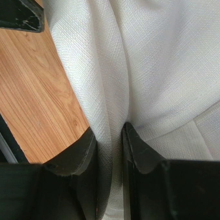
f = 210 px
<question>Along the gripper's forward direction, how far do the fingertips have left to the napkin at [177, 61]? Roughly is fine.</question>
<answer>approximately 2 centimetres</answer>
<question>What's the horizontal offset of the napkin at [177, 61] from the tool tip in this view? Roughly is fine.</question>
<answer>4 centimetres right</answer>
